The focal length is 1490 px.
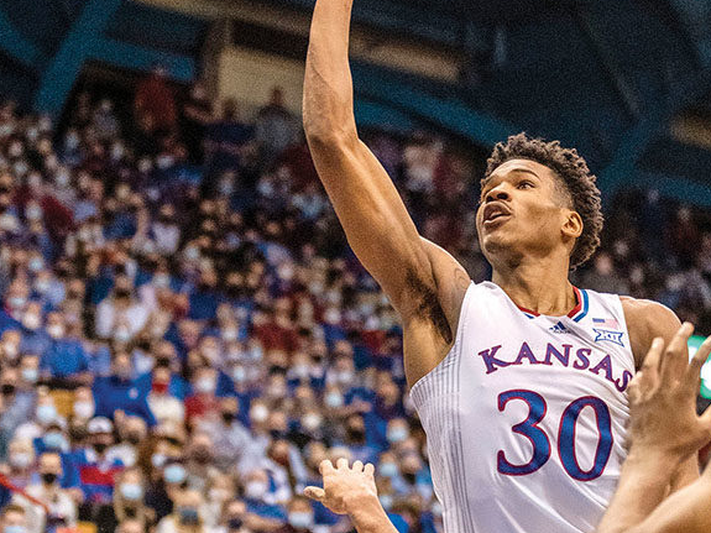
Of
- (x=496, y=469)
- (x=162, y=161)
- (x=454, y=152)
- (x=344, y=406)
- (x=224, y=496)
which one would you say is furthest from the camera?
(x=454, y=152)

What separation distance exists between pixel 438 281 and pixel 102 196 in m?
9.98

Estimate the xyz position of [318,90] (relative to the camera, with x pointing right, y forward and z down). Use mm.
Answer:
(-88, 3555, -420)

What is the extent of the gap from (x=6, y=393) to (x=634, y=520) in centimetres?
785

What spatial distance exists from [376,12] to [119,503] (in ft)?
27.0

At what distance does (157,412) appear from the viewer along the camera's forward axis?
33.4 ft

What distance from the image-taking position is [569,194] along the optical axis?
3789 mm

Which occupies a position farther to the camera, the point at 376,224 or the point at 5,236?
the point at 5,236

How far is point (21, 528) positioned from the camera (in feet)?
27.1

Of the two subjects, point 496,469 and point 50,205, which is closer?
point 496,469

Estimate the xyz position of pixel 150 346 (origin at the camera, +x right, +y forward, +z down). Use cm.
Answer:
(-149, 1090, 58)

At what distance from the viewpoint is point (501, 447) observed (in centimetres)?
325

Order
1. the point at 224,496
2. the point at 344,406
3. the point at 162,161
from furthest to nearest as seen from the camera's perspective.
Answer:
the point at 162,161 → the point at 344,406 → the point at 224,496

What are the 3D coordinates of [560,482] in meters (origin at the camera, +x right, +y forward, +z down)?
(0.45, 3.22, 0.47)

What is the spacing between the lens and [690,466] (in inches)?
124

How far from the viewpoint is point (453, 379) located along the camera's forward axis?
11.0ft

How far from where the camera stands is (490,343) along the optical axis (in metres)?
3.37

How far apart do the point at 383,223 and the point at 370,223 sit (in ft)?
0.11

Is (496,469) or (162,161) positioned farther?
(162,161)

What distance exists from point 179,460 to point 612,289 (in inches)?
242

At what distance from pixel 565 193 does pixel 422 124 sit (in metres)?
13.0

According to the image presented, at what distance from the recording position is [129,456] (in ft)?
30.8

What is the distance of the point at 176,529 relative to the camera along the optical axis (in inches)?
356
